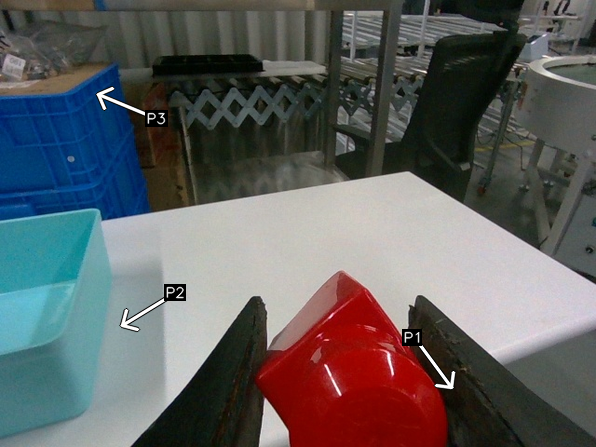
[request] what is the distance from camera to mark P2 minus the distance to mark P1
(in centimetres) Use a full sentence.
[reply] Seen from the camera, mark P2 lies further off than mark P1 by about 37.3cm.
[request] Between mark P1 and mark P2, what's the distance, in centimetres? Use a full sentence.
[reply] Going straight from mark P1 to mark P2 covers 45.6cm.
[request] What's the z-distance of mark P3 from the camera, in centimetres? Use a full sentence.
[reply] Seen from the camera, mark P3 lies at a depth of 75.5cm.
